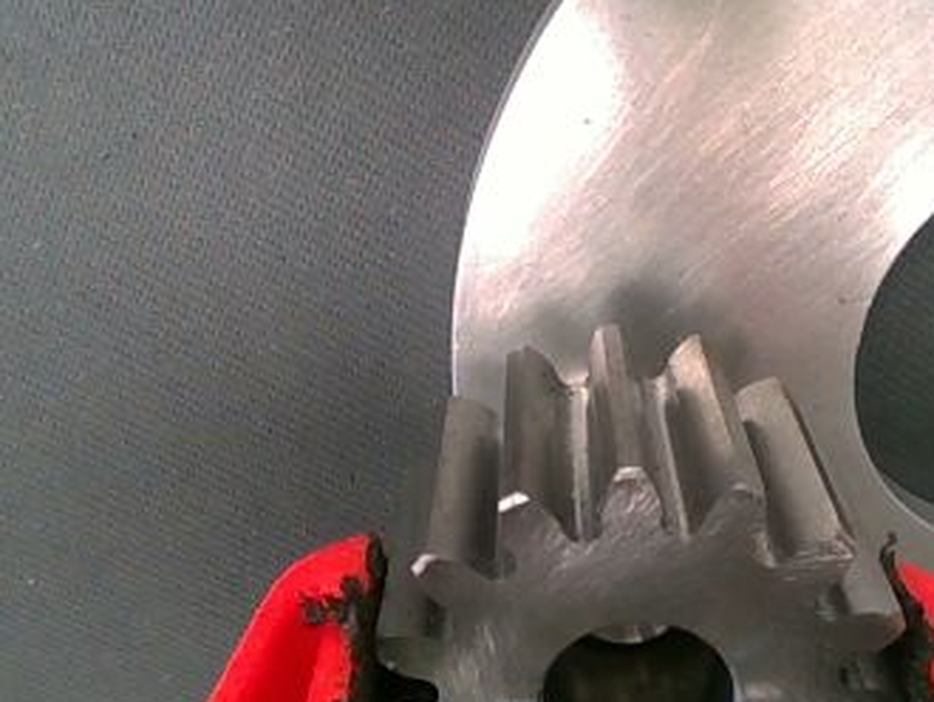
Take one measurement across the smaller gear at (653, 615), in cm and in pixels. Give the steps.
Actual span ≈ 3.7 cm
Edge pixels: (426, 547), (890, 686)
Span in the image = √((890 - 426)² + (686 - 547)²) = 484 px
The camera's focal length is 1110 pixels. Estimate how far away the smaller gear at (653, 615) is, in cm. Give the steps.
Distance = focal length · actual span / span in the image = 1110 · 3.7 / 484 = 8.5 cm
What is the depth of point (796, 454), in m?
0.090
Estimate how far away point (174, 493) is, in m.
0.137
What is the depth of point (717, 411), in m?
0.089
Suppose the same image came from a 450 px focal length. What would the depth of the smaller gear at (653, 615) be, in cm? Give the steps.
Distance = focal length · actual span / span in the image = 450 · 3.7 / 484 = 3.4 cm
